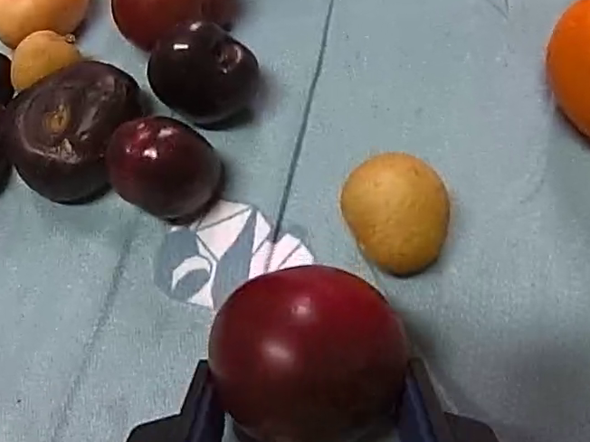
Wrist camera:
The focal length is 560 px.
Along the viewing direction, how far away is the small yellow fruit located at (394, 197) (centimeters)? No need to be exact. 12 centimetres
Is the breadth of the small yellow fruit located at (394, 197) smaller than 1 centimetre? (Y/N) N
